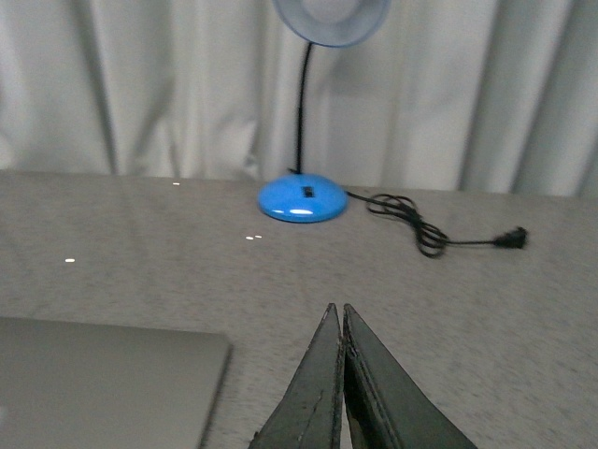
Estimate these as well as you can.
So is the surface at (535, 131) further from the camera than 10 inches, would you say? Yes
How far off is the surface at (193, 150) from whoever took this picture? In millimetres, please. Its depth is about 657 millimetres.
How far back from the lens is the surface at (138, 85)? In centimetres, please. It's about 59.1 centimetres away.
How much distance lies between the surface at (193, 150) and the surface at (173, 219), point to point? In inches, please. About 6.8 inches apart.
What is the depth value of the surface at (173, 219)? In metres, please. Maybe 0.539 metres.
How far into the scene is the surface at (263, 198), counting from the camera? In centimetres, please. Approximately 56.7 centimetres.
